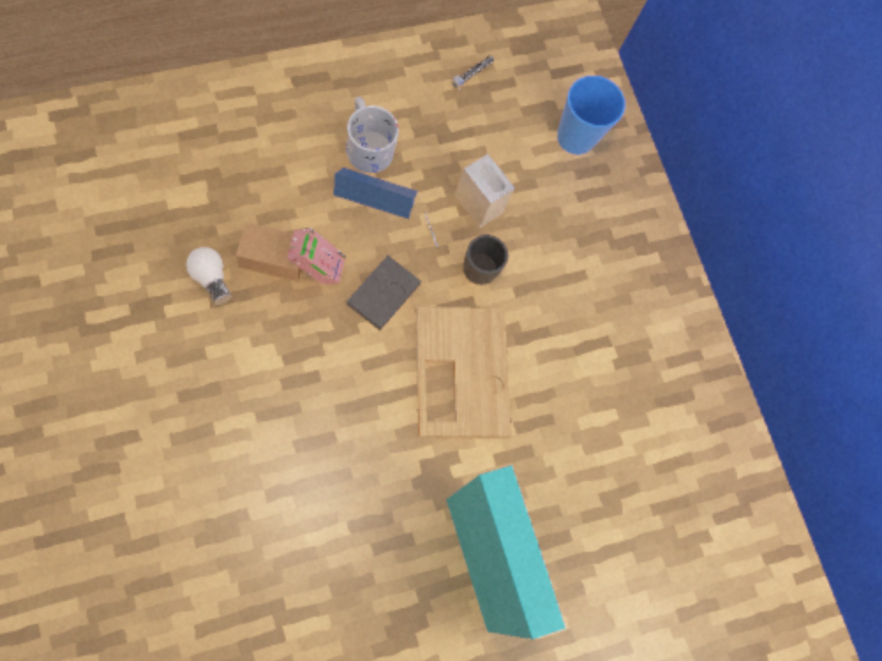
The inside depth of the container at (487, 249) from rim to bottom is 4.7 centimeters.
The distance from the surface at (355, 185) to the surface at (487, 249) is 20.2 centimeters.
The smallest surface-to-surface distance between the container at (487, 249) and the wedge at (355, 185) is 9.5 centimeters.
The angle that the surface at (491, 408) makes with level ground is 0°.
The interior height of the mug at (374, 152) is 5.7 centimeters.
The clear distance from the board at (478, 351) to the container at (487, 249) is 3.7 centimeters.
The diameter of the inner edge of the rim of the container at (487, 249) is 4.9 centimeters.
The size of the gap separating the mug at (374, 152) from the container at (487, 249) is 17.0 centimeters.
